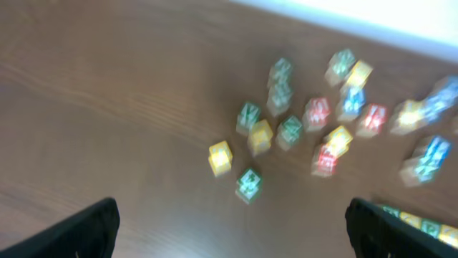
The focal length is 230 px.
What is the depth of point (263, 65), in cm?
45.3
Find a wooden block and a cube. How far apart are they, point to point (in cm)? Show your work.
Wooden block: at (317, 112), depth ≈ 39.4 cm
Cube: at (248, 115), depth ≈ 38.9 cm
Difference across the image ≈ 11.7 cm
Depth difference = 39.4 − 38.9 = 0.5 cm
Distance = √(difference across the image² + depth difference²) = √(11.7² + 0.5²) = 11.7 cm
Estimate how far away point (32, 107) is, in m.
0.418
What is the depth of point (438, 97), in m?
0.407
